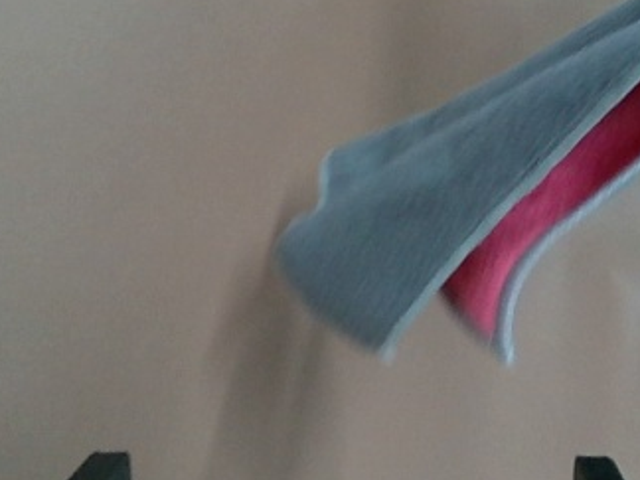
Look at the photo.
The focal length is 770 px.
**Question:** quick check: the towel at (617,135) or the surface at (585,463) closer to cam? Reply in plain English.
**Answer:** The closer one is the surface at (585,463).

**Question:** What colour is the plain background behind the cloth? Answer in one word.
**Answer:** Beige

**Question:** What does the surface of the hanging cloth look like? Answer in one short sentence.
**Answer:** It has a soft, finely ribbed texture with a paler stitched edge.

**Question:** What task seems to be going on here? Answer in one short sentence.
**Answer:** A piece of cloth seems to be being moved or handled in front of the gripper.

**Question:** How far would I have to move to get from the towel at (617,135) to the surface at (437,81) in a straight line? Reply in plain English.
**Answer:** The distance is about 357mm.

